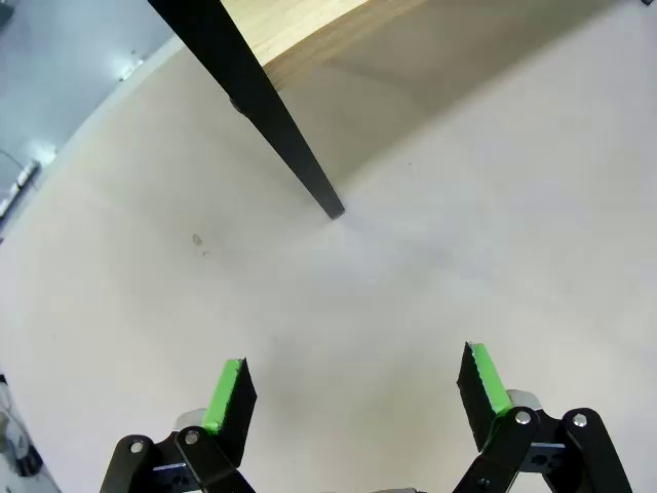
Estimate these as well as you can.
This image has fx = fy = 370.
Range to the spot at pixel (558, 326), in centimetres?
22

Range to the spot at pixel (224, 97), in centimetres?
26

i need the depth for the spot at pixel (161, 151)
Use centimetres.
26

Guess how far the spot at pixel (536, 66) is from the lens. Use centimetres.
24

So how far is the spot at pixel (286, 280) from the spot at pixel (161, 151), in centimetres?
15

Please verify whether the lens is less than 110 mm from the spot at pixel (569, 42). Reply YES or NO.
NO

